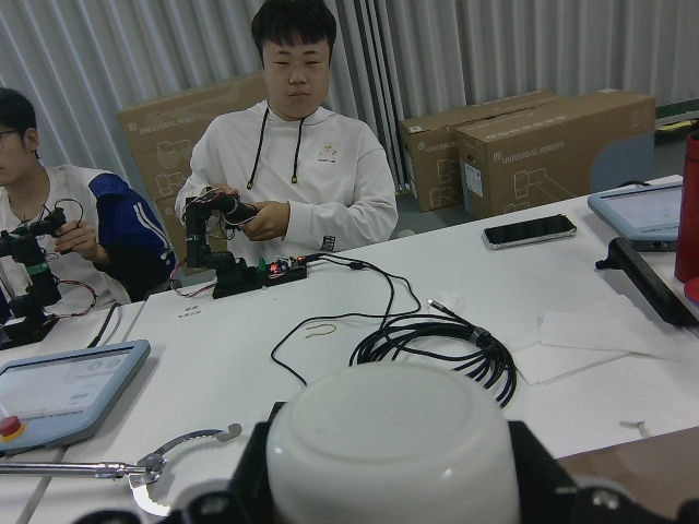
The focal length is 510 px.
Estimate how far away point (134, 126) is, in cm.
260.1
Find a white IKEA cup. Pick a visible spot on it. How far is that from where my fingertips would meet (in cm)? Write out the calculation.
Where the fingertips would meet: pixel (389, 444), depth ≈ 16.0 cm
White IKEA cup: pixel (382, 442), depth ≈ 11.0 cm
Ahead = object depth − fingertip depth = 11.0 − 16.0 = -5.0 cm
Right of the fingertips ≈ -0.5 cm
Down from the fingertips ≈ -1.8 cm
Distance = √(ahead² + right² + down²) = √((-5.0)² + (-0.5)² + (-1.8)²) = 5.3 cm
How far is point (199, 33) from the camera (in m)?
2.88
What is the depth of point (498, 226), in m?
1.05
